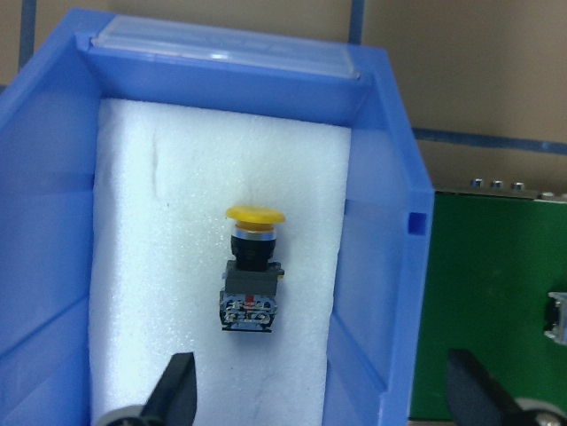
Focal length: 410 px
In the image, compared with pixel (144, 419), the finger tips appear higher.
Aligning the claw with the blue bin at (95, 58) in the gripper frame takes 0.125 metres left and 0.139 metres up.
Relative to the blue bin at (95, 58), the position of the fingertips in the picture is lower.
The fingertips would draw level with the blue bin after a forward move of 0.097 metres.
